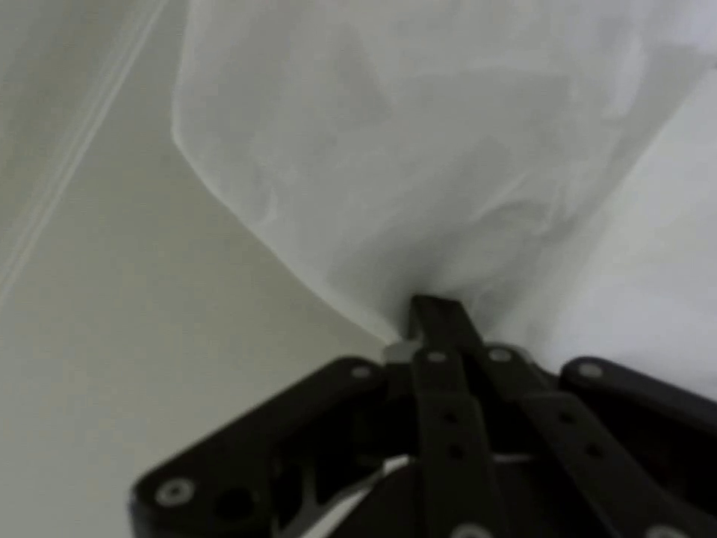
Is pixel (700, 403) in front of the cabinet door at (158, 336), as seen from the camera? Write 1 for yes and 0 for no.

1

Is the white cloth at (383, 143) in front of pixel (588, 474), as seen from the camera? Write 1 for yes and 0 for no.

0

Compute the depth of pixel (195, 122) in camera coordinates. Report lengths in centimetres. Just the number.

16.7

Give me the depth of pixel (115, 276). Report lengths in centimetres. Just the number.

17.4

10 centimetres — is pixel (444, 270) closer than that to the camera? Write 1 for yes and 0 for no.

0

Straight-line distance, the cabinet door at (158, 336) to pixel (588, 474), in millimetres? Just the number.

139

